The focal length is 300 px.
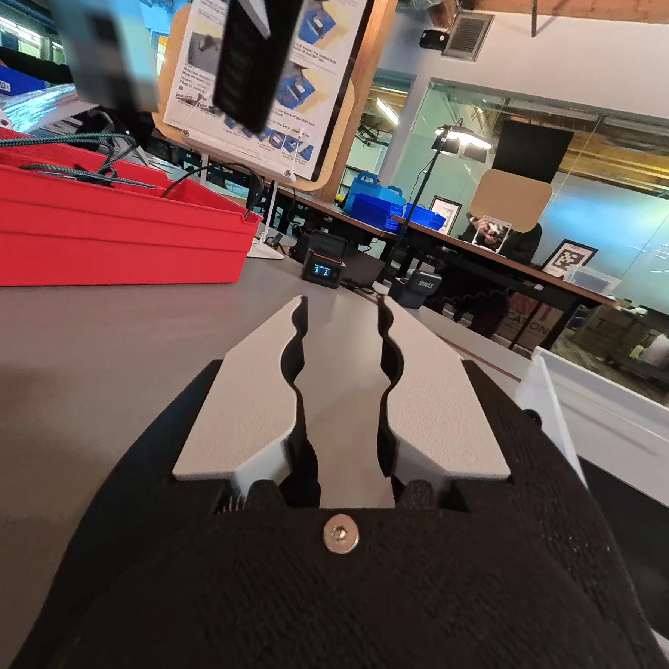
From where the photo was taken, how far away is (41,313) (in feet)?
0.835

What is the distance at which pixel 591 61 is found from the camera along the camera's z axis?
2.669 meters

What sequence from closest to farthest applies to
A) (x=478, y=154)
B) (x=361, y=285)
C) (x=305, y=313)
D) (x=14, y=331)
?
(x=305, y=313) < (x=14, y=331) < (x=361, y=285) < (x=478, y=154)

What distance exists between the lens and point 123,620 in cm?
4.4

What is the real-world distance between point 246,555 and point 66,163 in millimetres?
556

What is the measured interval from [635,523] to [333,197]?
327.6 centimetres

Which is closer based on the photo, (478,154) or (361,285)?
(361,285)

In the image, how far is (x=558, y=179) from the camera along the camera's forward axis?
306.8 centimetres

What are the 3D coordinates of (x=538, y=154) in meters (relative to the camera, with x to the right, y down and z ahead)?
(0.920, -0.817, 1.298)

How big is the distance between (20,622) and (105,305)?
0.811 feet

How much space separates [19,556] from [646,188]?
4.304 meters

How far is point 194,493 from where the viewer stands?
6.2 cm

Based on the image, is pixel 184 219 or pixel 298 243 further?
pixel 298 243

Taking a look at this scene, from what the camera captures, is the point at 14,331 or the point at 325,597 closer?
the point at 325,597

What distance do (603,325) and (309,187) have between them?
4.035 m

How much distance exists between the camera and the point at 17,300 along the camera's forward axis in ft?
0.847

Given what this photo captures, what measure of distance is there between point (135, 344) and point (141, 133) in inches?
80.43

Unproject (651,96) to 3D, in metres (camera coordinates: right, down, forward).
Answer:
(2.832, -2.131, 2.525)

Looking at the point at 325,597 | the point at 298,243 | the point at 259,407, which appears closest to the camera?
the point at 325,597

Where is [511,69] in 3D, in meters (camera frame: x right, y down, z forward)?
(1.858, -2.786, 3.000)

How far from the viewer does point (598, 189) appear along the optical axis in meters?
2.894

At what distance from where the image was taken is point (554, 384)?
0.293 meters

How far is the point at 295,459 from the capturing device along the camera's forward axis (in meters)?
0.077
